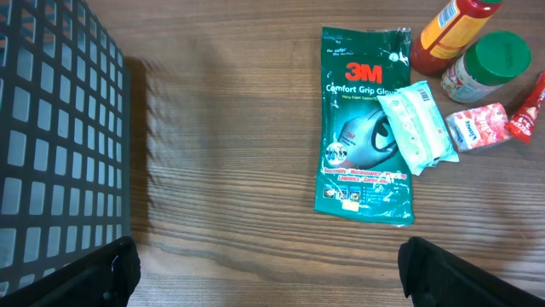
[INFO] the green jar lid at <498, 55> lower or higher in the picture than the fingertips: higher
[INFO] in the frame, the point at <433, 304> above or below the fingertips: below
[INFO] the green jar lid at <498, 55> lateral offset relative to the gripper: right 28.4cm
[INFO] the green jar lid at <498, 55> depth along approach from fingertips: 29.4cm
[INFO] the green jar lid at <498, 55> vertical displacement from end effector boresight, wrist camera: up 3.2cm
